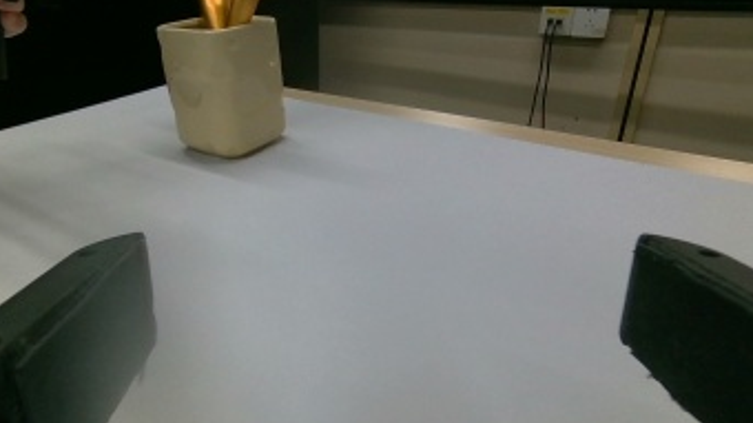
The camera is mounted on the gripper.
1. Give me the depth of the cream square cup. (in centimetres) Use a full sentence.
The depth of the cream square cup is 37.9 cm.
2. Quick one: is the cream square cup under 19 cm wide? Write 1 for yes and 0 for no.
1
